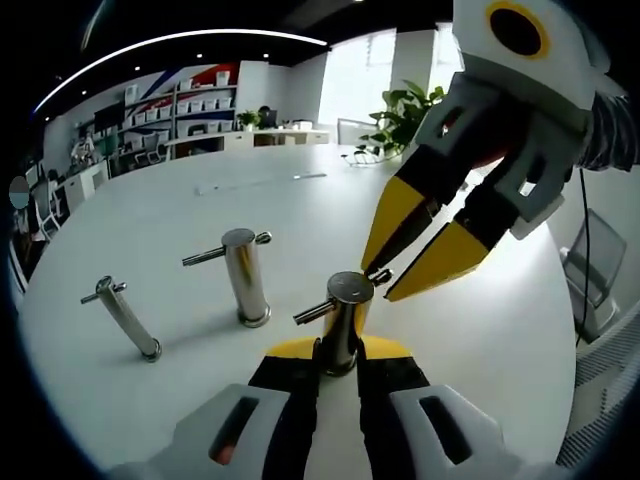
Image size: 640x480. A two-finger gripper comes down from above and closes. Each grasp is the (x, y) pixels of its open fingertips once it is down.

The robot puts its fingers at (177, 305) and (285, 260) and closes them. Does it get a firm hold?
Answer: Yes

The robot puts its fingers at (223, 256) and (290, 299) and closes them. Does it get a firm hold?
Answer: Yes

